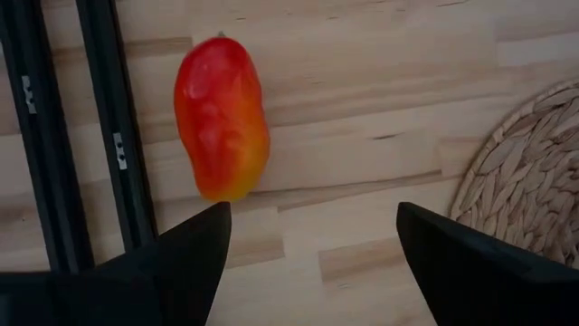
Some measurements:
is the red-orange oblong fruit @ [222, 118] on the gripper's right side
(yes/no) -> no
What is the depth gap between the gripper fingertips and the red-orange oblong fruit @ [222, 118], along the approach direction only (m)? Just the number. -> 0.09
